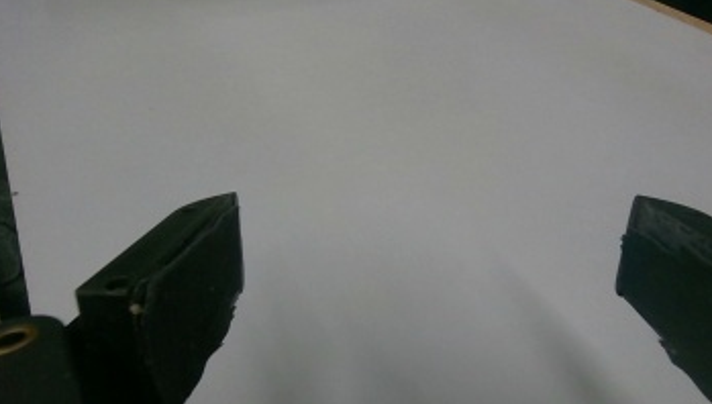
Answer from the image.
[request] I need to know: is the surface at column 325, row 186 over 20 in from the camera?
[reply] Nope.
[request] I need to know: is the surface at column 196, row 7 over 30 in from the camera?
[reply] Nope.
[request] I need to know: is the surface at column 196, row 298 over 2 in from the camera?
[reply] Yep.
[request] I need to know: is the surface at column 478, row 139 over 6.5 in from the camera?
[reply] Yep.
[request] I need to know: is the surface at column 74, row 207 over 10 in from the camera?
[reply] Nope.
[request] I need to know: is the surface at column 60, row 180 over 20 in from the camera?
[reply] Nope.
